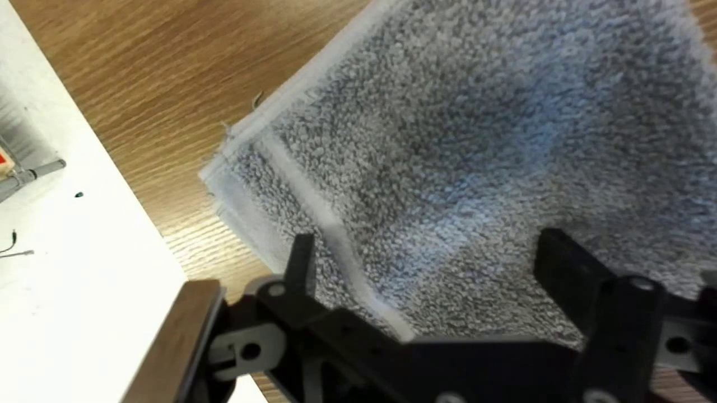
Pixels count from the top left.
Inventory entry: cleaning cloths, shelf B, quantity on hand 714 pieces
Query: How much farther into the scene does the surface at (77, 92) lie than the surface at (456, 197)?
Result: 3.3 centimeters
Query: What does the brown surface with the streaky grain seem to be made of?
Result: It seems to be made of wood or a wood-look laminate.
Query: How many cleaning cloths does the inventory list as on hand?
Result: The inventory lists 714 pieces on hand.
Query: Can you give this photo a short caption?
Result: Gripper above a grey towel
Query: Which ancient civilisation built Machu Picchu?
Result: Machu Picchu was built by the Inca in the 15th century.
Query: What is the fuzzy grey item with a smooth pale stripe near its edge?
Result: A towel
